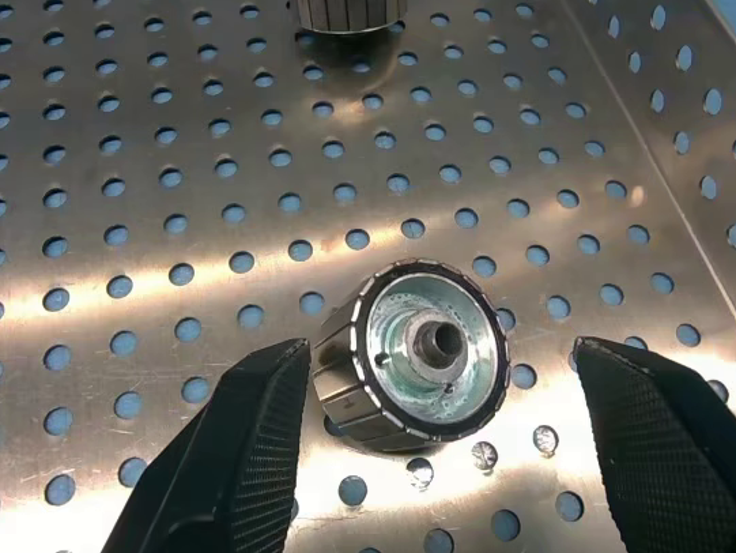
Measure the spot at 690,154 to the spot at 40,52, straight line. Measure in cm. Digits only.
20.2
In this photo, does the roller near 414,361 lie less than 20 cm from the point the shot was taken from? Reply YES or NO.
YES
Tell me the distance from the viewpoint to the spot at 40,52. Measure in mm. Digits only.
170
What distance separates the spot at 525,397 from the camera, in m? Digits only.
0.133
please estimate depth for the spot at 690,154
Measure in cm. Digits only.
15.7
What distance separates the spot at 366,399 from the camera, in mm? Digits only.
103
